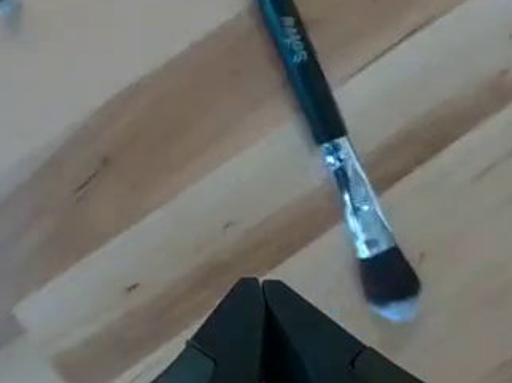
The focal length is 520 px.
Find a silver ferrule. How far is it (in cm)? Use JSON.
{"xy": [356, 201], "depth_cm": 19.7}
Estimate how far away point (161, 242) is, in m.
0.189
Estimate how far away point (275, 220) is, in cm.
19.4
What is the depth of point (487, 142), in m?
0.203
